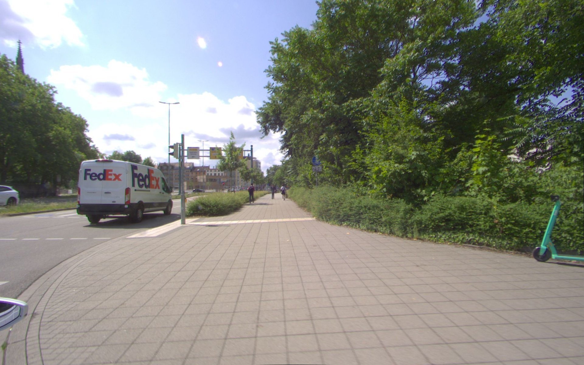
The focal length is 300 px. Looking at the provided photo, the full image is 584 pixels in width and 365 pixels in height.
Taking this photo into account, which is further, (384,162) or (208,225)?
(208,225)

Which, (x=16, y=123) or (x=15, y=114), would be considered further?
(x=15, y=114)

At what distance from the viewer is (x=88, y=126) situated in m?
68.1

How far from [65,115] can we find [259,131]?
27027 millimetres

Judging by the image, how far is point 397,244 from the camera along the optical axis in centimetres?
693

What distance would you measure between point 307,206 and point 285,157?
20724 mm

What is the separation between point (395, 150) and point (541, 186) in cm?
334

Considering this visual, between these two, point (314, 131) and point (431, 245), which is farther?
point (314, 131)

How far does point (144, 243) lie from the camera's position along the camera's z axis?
7936 millimetres

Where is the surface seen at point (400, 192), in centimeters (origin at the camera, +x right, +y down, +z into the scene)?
(342, 13, 942)

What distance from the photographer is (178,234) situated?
30.8 ft

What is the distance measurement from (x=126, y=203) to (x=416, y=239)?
10521 mm

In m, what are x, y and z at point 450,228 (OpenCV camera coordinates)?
(3.75, 0.92, 7.07)

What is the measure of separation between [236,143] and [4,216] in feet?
49.5

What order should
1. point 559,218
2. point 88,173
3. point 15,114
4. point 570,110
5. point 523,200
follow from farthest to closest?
point 15,114 > point 88,173 > point 570,110 > point 523,200 > point 559,218

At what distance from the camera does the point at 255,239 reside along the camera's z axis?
802 cm

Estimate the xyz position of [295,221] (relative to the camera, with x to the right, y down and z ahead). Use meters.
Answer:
(0.12, 1.27, 11.61)

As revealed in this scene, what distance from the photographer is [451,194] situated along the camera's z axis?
7.67m

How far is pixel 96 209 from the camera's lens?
11.3 metres

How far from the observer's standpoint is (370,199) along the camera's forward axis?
9497 millimetres

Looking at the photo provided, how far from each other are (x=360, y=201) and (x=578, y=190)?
4898 millimetres

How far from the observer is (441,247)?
662 centimetres

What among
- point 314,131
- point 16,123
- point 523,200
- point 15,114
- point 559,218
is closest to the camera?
point 559,218
